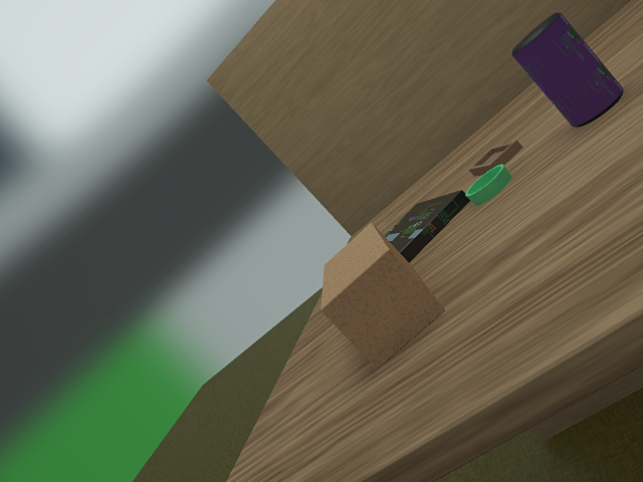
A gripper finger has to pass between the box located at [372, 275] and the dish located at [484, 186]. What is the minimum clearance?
Approximately 11.6 cm.
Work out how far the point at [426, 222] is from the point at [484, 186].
Approximately 10.2 cm.
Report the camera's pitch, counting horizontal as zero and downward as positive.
Approximately 6 deg.
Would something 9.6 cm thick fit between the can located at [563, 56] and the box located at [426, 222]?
Yes.
